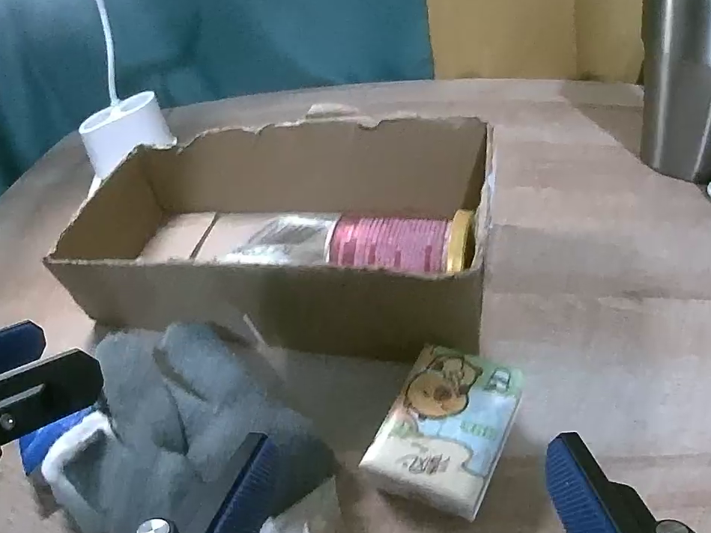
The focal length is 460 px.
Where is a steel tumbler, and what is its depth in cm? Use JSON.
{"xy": [692, 64], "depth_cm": 24.0}
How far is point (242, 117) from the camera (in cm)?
47.7
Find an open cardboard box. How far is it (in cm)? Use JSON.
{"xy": [299, 304], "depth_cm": 20.0}
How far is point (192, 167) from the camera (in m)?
0.293
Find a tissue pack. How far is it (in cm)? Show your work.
Pixel: (444, 433)
Endpoints: (390, 408), (502, 450)
Span in the image = √((502 − 390)² + (450 − 408)²) = 120 px
True span ≈ 4.7 cm
Distance from the camera = focal length × true span ÷ span in the image = 460 × 4.7 ÷ 120 = 18.0 cm
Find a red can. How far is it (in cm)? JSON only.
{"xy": [395, 242], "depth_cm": 19.6}
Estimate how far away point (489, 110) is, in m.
0.416
